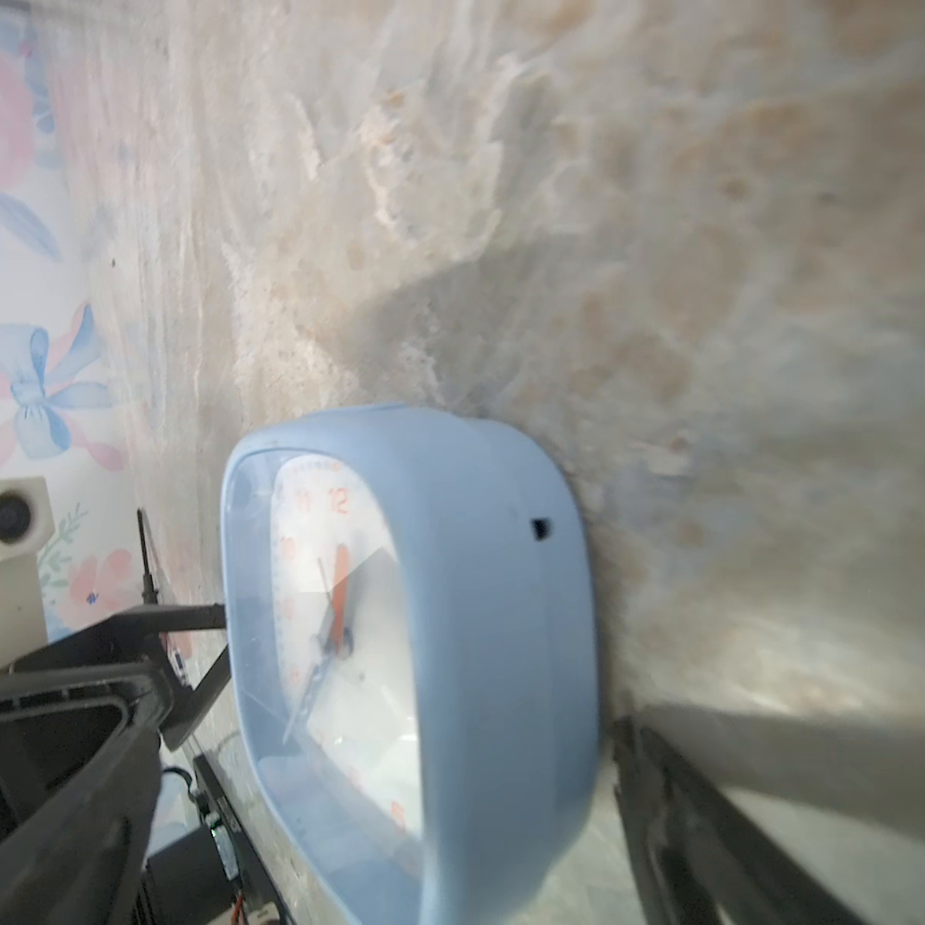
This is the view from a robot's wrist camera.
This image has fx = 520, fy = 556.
### What left/right and up/down correction puts the clock at (x=479, y=724) dead ahead of the jaws, in m? Format: JSON Count left and up as positive.
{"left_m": -0.012, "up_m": 0.016}

### From this vantage point, how far off is the clock at (x=479, y=724), in m? Format: JSON
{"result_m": 0.082}

